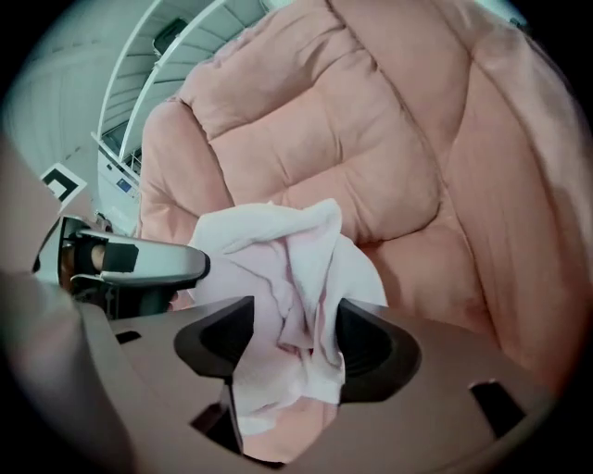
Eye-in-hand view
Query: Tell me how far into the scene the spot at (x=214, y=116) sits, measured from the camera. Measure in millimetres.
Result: The spot at (x=214, y=116) sits about 196 millimetres away.
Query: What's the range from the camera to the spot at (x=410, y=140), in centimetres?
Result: Maybe 12.7 centimetres.
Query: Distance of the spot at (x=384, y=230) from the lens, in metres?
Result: Depth: 0.183 metres.
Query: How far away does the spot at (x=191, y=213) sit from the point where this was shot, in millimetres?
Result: Roughly 230 millimetres from the viewpoint.
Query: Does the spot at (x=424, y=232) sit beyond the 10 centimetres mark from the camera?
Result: yes
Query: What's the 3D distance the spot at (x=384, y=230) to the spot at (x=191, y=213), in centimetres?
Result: roughly 33.1 centimetres
